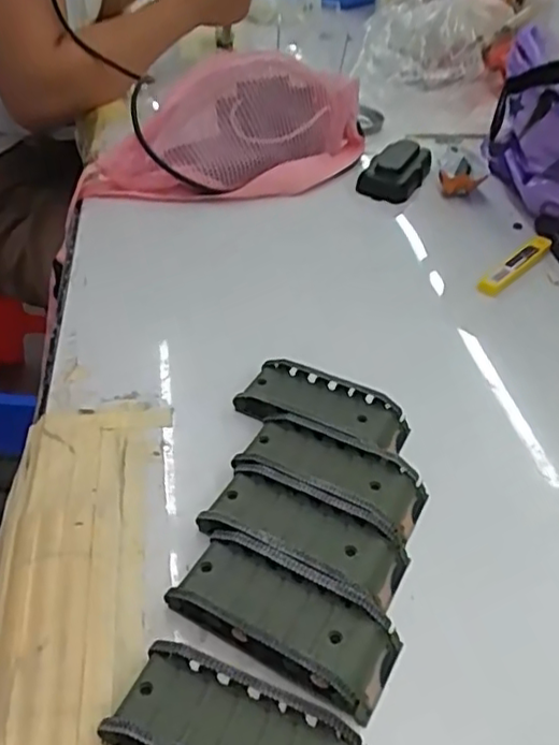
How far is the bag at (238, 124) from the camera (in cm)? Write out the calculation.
Edges: (102, 155), (361, 153)
Physical size ≈ 24.6 cm
Apparent size = √((361 - 102)² + (155 - 153)²) = 259 px
Focal length ≈ 680 px
Distance from the camera = focal length × physical size / apparent size = 680 × 24.6 / 259 = 64.6 cm
